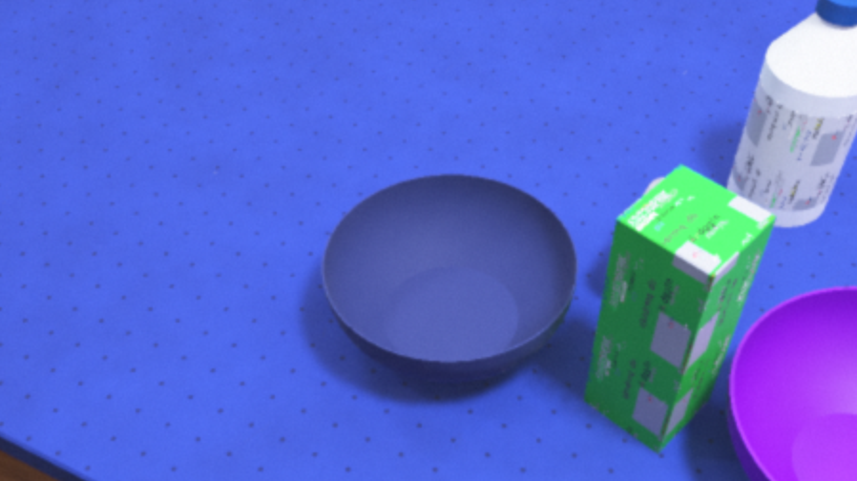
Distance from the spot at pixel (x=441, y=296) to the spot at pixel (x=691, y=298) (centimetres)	20.9
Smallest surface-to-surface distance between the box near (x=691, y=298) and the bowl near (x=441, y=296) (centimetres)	2.7
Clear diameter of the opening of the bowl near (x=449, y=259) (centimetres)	15.1
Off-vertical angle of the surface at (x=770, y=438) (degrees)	58
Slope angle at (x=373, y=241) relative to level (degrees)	58
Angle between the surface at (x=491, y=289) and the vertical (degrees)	89
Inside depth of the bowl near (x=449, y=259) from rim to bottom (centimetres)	5.3
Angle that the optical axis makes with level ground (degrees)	45
